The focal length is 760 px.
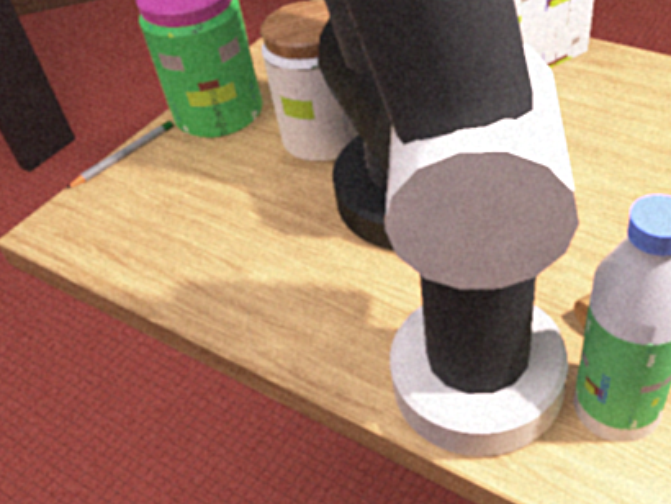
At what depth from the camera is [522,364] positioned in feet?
1.475

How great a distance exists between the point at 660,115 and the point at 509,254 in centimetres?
41.3

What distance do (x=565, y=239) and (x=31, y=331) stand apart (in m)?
1.571

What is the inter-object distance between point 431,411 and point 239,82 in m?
0.384

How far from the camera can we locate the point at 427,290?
0.412 meters

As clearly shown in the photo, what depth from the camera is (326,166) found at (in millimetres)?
683

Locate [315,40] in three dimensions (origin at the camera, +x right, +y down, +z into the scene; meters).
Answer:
(-0.016, -0.168, 0.604)

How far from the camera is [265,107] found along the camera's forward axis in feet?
2.497

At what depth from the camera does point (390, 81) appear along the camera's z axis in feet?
1.022

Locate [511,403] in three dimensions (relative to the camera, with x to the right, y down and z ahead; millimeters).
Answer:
(105, 91, 445)

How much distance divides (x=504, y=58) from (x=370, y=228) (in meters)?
0.294

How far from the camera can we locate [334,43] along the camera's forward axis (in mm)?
556

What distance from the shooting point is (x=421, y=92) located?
1.003 ft

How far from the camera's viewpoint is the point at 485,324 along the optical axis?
40.5 centimetres

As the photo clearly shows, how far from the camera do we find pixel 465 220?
332 millimetres

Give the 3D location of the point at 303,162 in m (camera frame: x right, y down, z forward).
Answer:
(-0.028, -0.081, 0.691)
